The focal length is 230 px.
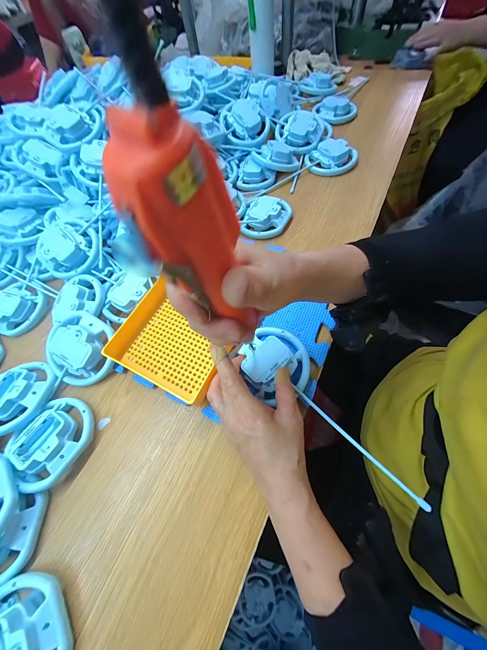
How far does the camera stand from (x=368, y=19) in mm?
920

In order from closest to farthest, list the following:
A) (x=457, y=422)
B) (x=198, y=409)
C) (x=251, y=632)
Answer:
1. (x=457, y=422)
2. (x=198, y=409)
3. (x=251, y=632)

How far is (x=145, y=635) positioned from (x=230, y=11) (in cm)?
144.9

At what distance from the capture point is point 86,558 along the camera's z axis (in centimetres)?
24.8

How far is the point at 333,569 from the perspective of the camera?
0.600 ft

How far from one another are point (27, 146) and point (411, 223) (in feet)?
3.723

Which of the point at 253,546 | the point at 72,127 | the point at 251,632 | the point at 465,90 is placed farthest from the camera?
the point at 465,90

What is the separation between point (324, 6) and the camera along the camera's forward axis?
789 millimetres

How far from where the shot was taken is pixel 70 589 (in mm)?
239

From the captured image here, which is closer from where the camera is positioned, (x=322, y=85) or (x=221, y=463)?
(x=221, y=463)

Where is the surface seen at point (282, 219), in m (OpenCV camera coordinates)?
(0.071, -0.191, 0.425)

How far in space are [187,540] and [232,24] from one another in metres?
1.370

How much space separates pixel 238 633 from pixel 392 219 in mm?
1580

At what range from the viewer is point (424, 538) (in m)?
0.250

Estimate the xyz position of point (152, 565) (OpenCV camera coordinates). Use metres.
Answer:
(-0.092, 0.241, 0.235)

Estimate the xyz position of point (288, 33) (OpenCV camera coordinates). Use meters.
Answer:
(0.125, -0.805, 0.646)

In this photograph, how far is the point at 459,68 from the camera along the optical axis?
1005 mm

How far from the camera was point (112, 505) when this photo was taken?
265 millimetres

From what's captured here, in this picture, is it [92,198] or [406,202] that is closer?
[92,198]

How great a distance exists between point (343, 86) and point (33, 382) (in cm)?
104.4

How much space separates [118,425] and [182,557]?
6.29 inches

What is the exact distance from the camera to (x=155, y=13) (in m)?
1.074

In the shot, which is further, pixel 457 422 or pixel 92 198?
pixel 92 198
